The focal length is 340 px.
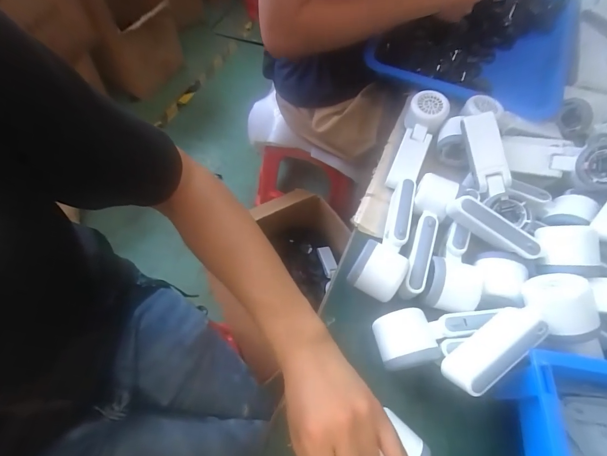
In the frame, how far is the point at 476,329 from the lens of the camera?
35.5 centimetres

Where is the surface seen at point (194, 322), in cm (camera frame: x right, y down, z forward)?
(-15.9, 13.8, 49.5)

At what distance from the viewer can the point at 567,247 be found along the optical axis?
0.369 metres

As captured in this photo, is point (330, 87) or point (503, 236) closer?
point (503, 236)

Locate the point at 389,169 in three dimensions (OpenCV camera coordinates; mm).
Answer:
(124, -85, 489)

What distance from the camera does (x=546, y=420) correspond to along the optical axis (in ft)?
0.990

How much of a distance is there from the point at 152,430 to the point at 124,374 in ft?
0.250

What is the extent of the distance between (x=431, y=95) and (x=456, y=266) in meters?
0.260

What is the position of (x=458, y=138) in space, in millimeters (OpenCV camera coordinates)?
(216, -124, 472)

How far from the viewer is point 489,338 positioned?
33.7 cm

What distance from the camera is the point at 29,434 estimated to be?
0.381 meters

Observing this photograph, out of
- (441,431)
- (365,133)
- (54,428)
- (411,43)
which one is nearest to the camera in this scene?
(441,431)

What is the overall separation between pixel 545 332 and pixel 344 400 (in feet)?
0.648

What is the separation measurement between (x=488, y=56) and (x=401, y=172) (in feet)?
1.070

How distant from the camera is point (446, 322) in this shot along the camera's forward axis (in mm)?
358

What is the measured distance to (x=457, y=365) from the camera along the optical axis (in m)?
0.325

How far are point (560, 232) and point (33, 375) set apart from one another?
619mm

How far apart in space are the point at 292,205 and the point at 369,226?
0.537 metres

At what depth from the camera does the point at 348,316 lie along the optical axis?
394mm

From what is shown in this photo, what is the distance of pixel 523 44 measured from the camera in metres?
0.637

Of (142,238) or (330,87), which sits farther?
(142,238)

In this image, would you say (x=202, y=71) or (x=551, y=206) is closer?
(x=551, y=206)

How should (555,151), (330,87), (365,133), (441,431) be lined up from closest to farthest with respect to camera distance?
(441,431)
(555,151)
(330,87)
(365,133)
